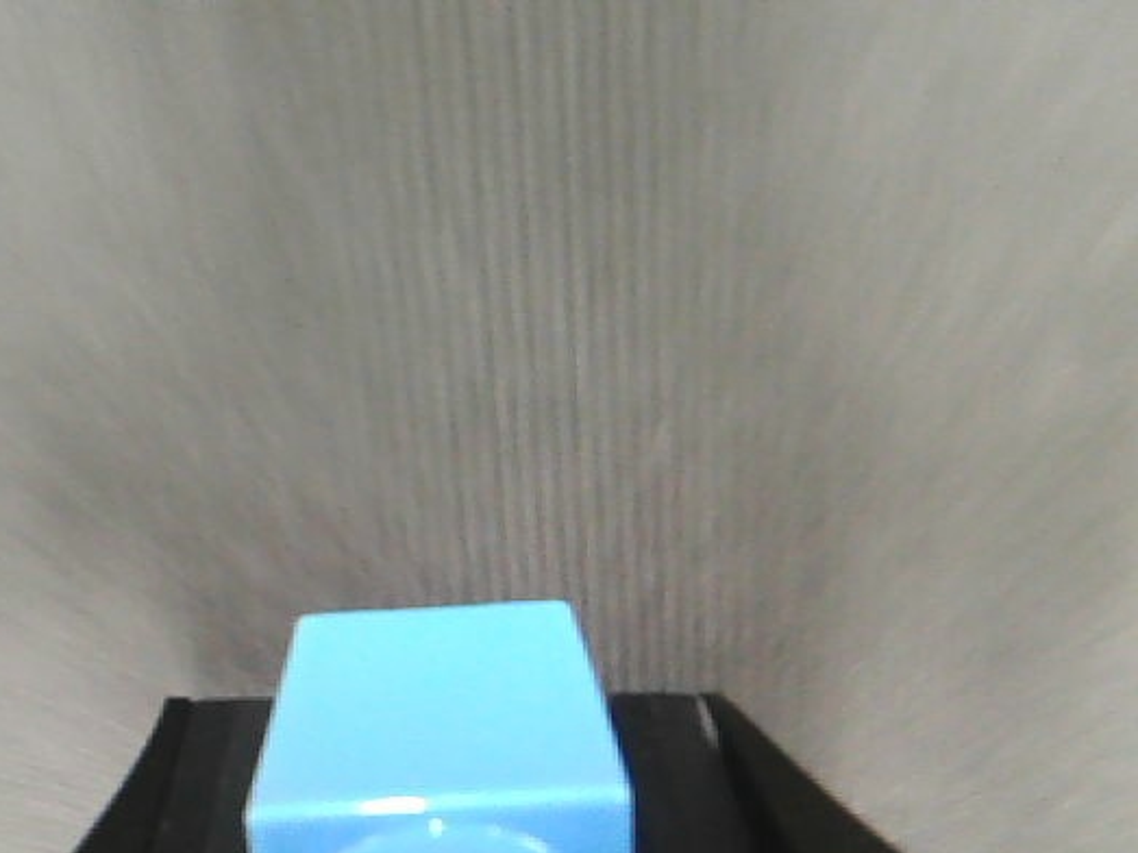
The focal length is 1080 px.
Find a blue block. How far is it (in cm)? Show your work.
Position in the image: (438, 810)
Edges: (246, 823), (629, 823)
Size in pixels = 629 - 246 = 383 px
Actual size: about 2.9 cm
Depth = focal length * actual size / size in pixels = 1080 * 2.9 / 383 = 8.2 cm
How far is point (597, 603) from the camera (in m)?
0.14
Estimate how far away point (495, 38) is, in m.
0.12
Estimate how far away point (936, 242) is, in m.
0.12
